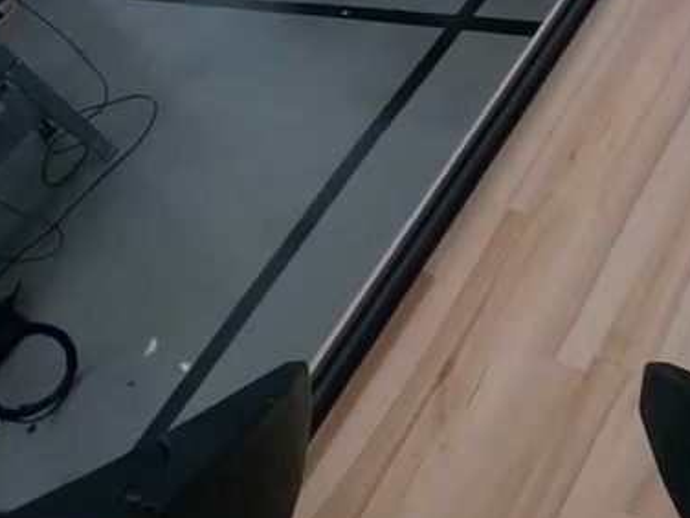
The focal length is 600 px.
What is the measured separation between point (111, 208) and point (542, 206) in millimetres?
2230

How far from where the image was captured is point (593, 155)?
1.529 feet

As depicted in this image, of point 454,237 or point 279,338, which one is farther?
point 279,338

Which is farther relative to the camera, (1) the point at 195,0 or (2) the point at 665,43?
(1) the point at 195,0

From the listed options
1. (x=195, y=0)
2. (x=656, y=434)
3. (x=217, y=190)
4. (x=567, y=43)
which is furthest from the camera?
(x=195, y=0)

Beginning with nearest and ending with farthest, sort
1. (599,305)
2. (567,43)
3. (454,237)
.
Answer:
(599,305) → (454,237) → (567,43)

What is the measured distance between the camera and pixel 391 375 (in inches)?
17.25

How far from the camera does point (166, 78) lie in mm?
2848

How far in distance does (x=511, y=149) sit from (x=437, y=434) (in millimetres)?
257

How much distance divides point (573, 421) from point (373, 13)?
2.309 meters

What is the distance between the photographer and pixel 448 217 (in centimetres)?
49.3

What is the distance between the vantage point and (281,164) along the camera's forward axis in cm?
210.9

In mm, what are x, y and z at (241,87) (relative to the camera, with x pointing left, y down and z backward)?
(410, -693, -2523)

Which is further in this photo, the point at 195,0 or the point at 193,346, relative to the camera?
the point at 195,0

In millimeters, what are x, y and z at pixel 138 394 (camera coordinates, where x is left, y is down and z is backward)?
(591, 394, -1792)

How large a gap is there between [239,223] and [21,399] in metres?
0.873

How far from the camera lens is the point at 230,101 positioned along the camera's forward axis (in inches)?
98.36

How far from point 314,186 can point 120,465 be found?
191.8 centimetres

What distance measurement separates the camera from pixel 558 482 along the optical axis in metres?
0.340

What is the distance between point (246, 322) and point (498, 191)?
1354mm

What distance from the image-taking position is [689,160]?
42.1 cm

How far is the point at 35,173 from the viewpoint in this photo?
112.62 inches

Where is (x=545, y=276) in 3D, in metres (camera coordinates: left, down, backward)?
(-0.148, 0.013, -0.424)
